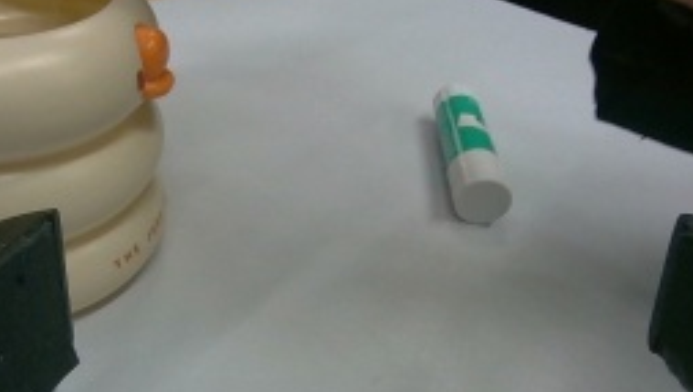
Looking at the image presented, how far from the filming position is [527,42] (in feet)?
1.579

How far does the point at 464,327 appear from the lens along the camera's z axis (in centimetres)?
22.9

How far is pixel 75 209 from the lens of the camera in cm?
17.0

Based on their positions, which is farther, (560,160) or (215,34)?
(215,34)

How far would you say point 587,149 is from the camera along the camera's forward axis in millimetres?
359

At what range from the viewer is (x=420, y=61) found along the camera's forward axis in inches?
16.59

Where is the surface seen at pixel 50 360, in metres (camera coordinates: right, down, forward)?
(-0.042, 0.024, 0.081)

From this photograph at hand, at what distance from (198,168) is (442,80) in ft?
0.624

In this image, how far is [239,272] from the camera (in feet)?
0.757

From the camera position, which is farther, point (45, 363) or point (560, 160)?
point (560, 160)

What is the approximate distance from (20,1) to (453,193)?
0.635 ft

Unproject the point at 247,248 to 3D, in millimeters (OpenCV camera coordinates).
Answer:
(-41, 22, 243)

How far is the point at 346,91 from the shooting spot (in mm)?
367

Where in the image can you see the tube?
(469, 154)

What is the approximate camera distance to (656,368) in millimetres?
229

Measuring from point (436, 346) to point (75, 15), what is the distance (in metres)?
0.178

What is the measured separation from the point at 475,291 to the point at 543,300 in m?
0.029

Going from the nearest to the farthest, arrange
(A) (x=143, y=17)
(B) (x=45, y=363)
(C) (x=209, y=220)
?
1. (B) (x=45, y=363)
2. (A) (x=143, y=17)
3. (C) (x=209, y=220)
